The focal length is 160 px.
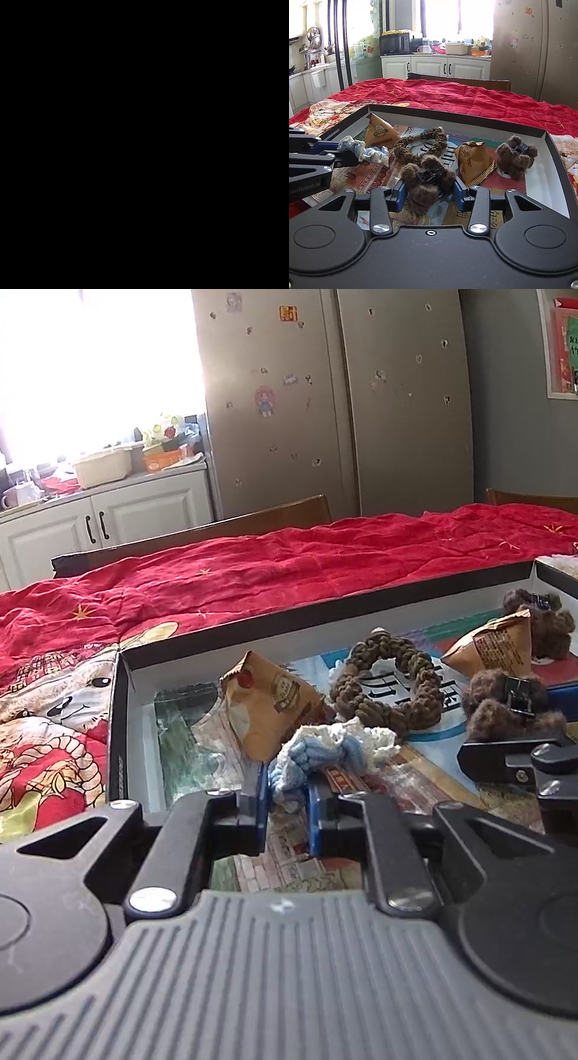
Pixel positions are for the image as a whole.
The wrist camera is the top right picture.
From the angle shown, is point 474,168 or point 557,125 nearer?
point 474,168

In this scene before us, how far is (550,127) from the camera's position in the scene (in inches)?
11.84

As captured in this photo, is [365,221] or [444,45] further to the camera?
[444,45]

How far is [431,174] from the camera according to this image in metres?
0.13

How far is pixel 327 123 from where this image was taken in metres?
0.33

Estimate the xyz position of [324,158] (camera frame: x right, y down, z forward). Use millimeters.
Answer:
(-100, 14, 127)

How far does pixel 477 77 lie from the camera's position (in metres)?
1.57

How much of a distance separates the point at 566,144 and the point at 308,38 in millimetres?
4322

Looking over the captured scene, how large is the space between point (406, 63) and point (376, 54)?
55.6 cm

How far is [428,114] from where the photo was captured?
26.9cm

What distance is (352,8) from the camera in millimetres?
1286

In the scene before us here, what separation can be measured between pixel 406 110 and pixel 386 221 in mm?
237

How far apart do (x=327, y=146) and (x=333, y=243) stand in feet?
0.49

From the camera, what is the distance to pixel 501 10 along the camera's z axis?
2.808ft

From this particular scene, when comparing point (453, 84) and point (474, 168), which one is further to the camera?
point (453, 84)

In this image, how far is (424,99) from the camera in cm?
41.9

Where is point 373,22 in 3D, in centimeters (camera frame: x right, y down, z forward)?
(-80.2, -163.6, 167.9)
